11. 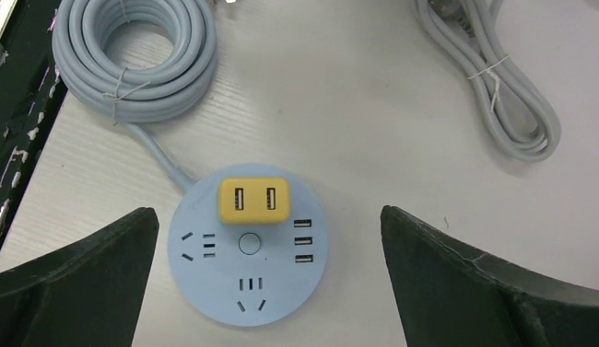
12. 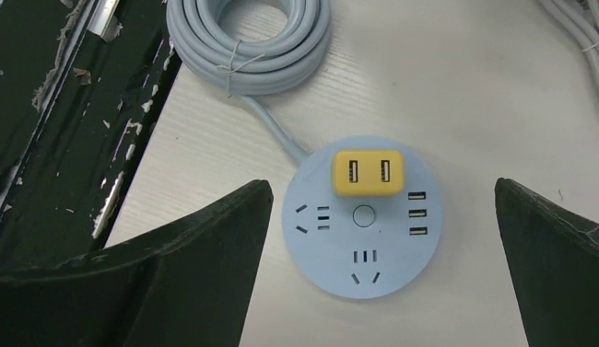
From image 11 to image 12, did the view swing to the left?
Yes.
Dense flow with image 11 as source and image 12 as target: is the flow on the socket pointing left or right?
Right.
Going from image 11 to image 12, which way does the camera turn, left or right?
Left.
